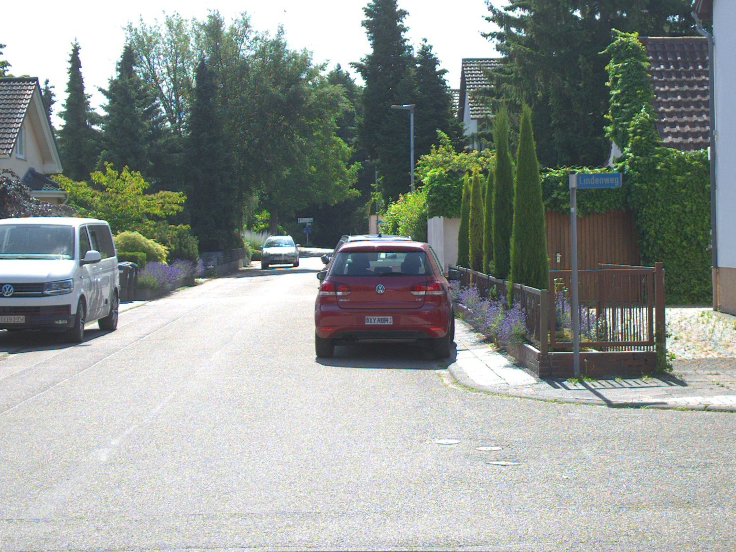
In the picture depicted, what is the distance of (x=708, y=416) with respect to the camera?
13419 mm

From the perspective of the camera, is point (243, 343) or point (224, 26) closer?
point (243, 343)

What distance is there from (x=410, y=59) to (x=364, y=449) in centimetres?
6089

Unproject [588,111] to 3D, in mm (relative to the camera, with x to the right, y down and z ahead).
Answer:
(7816, -5803, 55848)

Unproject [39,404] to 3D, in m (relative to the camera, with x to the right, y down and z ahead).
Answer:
(-3.20, 1.24, 15.39)

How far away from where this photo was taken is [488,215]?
2576cm

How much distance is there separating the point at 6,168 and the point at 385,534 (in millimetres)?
34044

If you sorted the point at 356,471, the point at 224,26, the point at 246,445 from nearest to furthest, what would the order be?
the point at 356,471, the point at 246,445, the point at 224,26

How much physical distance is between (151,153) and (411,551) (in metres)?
55.2

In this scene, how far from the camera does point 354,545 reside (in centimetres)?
779

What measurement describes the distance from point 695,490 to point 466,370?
8.99 meters

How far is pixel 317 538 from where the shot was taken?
316 inches

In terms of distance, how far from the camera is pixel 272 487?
31.9 feet

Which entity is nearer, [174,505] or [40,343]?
[174,505]

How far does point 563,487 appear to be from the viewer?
9.59 m

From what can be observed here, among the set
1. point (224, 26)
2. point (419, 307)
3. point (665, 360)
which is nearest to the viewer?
point (665, 360)

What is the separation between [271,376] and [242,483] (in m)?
7.54

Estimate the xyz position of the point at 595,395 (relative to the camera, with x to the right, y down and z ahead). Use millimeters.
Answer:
(2208, 1150, 15263)

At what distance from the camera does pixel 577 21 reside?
5801 cm

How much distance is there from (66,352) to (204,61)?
47.9m

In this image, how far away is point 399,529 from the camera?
835cm

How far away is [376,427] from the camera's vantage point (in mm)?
12828

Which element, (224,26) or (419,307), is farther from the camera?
(224,26)
